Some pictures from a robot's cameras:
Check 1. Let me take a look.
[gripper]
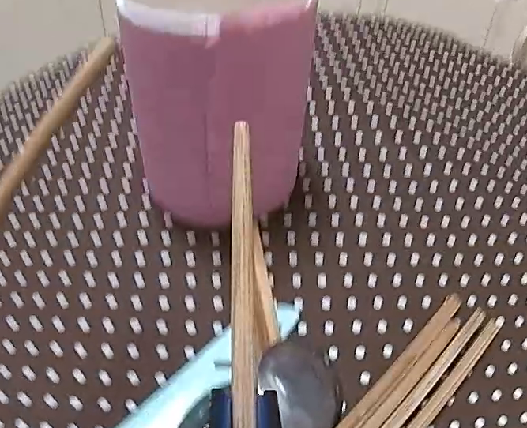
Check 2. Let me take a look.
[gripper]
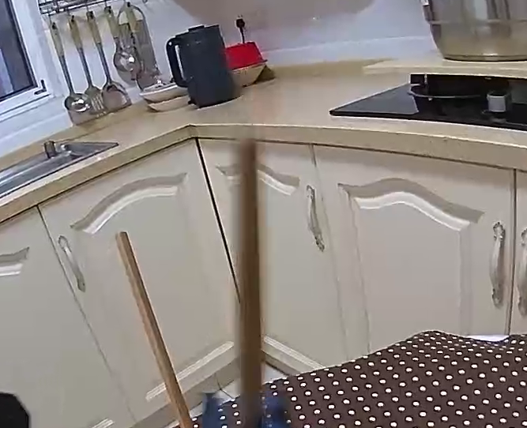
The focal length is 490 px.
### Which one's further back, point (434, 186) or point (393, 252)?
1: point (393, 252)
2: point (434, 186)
1

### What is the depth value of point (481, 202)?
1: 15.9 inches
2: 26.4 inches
2

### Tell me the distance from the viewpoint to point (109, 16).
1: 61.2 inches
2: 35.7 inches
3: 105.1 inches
1

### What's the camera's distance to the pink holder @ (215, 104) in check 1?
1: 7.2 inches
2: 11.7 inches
1

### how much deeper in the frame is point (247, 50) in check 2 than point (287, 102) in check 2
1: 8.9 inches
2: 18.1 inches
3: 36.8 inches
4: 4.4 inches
2

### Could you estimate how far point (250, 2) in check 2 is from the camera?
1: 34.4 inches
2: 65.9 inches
2

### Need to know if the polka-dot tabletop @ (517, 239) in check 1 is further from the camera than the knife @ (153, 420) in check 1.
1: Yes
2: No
1

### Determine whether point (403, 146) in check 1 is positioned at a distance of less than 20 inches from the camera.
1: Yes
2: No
1

